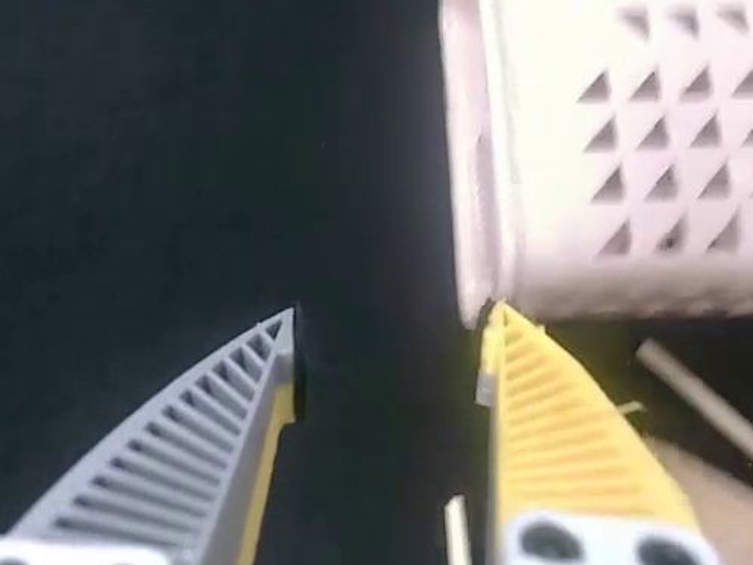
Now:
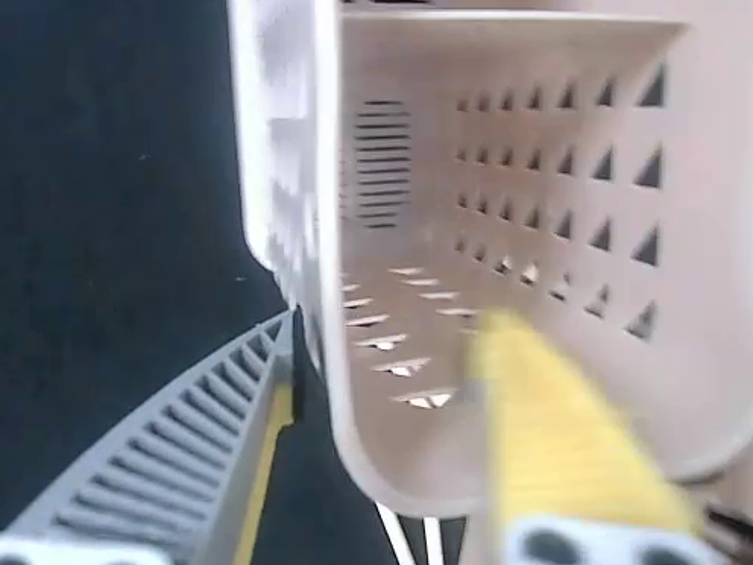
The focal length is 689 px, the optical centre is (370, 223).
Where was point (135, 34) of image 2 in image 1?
[332, 55]
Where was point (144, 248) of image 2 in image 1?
[274, 239]
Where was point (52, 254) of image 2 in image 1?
[182, 219]
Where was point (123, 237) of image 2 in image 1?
[257, 223]
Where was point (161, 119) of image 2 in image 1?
[331, 129]
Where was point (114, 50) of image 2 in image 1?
[308, 63]
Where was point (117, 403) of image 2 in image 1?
hidden
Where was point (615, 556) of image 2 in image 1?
on the gripper
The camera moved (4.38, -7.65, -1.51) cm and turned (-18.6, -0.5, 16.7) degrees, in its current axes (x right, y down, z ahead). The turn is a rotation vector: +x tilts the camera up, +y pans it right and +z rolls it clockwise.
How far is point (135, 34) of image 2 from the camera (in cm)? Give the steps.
Match in image 1: (332, 55)
Lens distortion: small
Corrected for the turn = (332, 55) rotated by (18.6, 0.5, -16.7) degrees = (244, -187)
Disparity in y = -187 - 34 = -221 px
Pixels from centre = -187 - 223 = -410 px
Depth = (focal length * move down - pixels from centre * move ahead) / disparity = (689 * (-7.65) - (-410) * (-1.51)) / (-221) = (-5270.85 - 619.1) / (-221) = -5889.95 / (-221) = 26.7 cm
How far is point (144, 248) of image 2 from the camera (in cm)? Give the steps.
Match in image 1: (274, 239)
Lens distortion: small
Corrected for the turn = (274, 239) rotated by (18.6, 0.5, -16.7) degrees = (252, 40)
Disparity in y = 40 - 248 = -208 px
Pixels from centre = 40 - 223 = -183 px
Depth = (focal length * move down - pixels from centre * move ahead) / disparity = (689 * (-7.65) - (-183) * (-1.51)) / (-208) = (-5270.85 - 276.33) / (-208) = -5547.18 / (-208) = 26.7 cm
